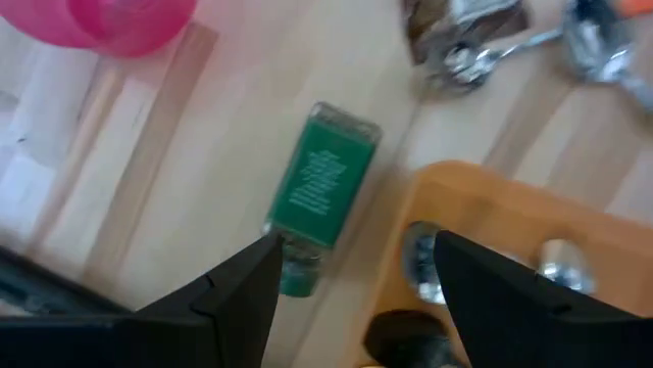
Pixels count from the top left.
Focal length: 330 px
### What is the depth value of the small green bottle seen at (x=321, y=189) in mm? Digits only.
180

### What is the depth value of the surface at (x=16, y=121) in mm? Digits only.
232

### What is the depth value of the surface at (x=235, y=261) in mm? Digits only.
83

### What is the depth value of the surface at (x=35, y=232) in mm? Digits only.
236

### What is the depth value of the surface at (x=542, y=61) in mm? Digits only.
213

